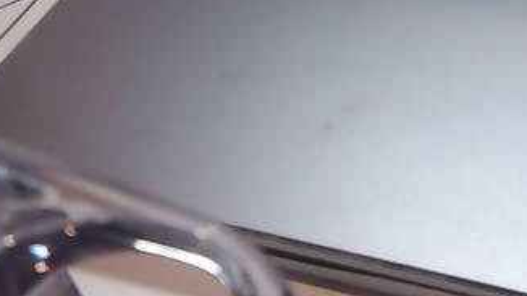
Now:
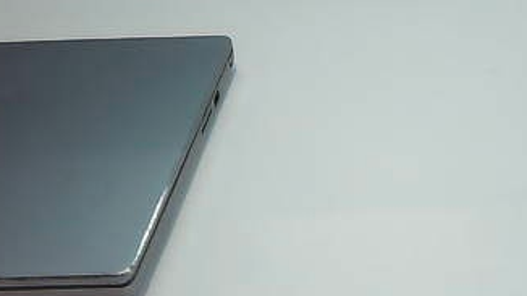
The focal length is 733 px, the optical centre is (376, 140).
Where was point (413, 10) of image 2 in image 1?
out of view
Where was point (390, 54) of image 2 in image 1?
out of view
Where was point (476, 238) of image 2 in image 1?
out of view
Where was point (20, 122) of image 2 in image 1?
out of view
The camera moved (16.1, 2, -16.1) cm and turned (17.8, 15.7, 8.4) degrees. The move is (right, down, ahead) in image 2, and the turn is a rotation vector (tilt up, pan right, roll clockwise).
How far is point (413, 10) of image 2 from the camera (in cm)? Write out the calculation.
Same point in image 1: out of view, so can't triangulate
Depth by eye ≈ 56.0 cm
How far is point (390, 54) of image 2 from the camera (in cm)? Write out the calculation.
Same point in image 1: out of view, so can't triangulate
Depth by eye ≈ 49.7 cm
